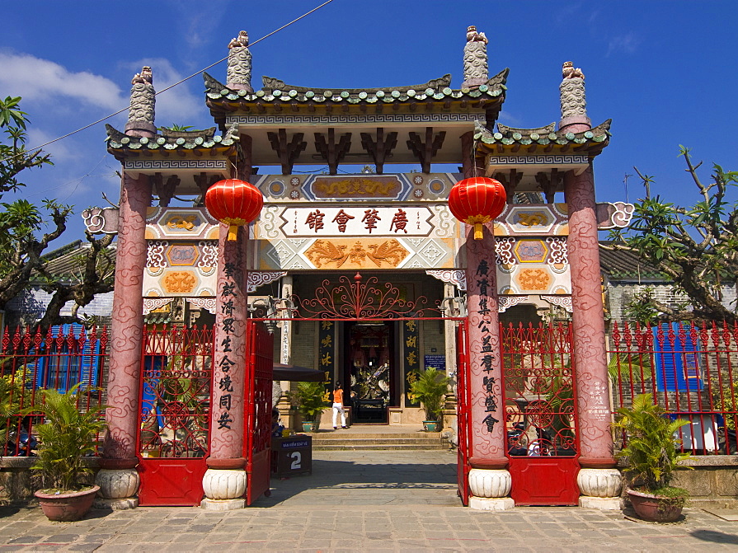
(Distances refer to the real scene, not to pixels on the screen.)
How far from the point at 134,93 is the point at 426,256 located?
181 inches

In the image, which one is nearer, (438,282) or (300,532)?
(300,532)

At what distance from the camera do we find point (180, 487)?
7311 mm

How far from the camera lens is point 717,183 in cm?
1117

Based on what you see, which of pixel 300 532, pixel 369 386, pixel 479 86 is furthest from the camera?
pixel 369 386

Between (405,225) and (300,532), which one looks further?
(405,225)

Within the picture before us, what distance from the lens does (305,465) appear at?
10564mm

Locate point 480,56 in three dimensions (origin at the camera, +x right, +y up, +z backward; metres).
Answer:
(1.52, 3.02, -7.95)

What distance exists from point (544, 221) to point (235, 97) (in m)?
4.38

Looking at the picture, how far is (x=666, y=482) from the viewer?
6705mm

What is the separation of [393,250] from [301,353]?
10.1 m

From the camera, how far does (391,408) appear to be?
55.9 ft

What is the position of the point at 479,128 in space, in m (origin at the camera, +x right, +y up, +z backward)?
(1.44, 1.93, -7.58)

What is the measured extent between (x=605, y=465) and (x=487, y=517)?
1.63 meters

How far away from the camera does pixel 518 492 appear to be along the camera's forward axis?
725 centimetres

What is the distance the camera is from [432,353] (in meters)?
17.3

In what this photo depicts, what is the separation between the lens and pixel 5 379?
7664 millimetres

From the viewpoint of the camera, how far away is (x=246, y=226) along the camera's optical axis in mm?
7864

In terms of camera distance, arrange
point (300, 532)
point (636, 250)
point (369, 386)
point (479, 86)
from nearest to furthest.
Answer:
point (300, 532)
point (479, 86)
point (636, 250)
point (369, 386)

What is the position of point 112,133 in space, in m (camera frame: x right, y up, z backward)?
(-3.36, 1.88, -7.61)

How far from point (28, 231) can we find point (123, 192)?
2990mm

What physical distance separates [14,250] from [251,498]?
661cm
